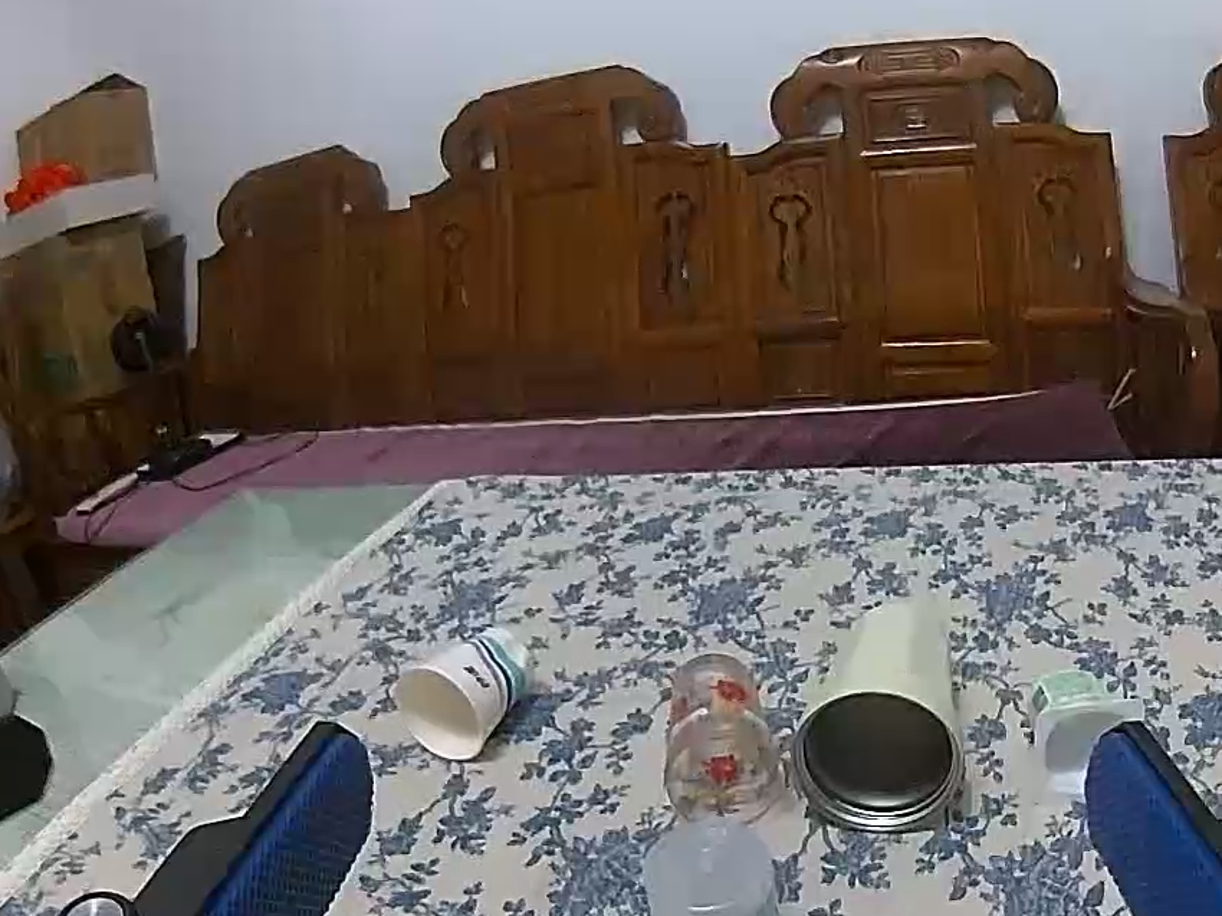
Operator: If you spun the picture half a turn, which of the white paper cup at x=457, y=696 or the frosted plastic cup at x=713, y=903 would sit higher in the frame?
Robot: the frosted plastic cup
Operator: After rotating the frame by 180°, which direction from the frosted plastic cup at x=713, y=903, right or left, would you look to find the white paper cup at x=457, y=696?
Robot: right
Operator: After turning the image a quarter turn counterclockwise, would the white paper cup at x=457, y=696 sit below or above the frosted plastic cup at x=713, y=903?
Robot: below
